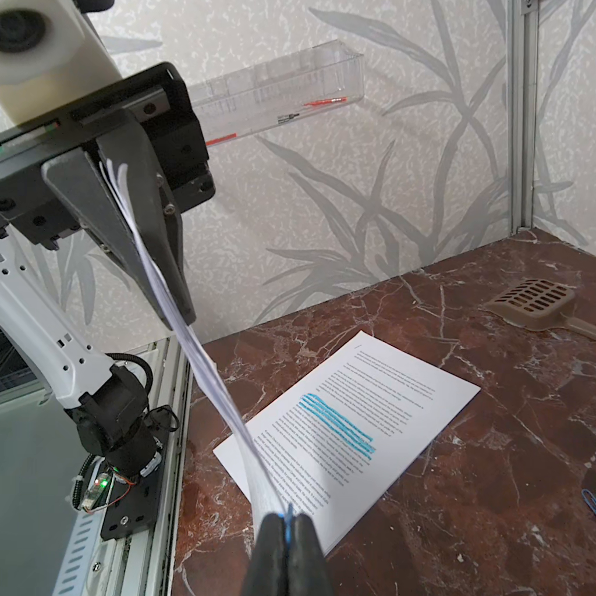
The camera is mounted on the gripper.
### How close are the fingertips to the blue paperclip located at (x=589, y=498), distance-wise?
41.1cm.

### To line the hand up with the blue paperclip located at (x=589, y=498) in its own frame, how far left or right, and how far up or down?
28.4cm right; 22.6cm down.

